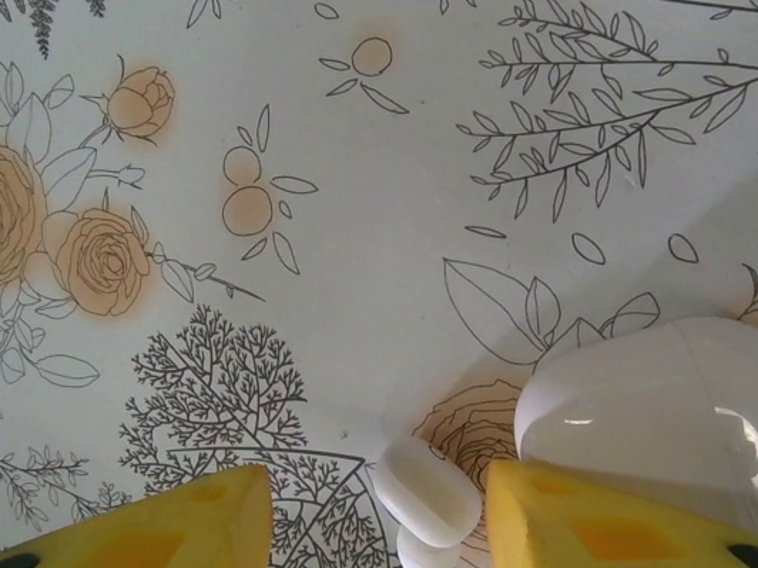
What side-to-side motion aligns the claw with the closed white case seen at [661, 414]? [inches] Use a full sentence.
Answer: The left/right displacement of the closed white case seen at [661, 414] relative to the tool tip is 1.7 inches to the right.
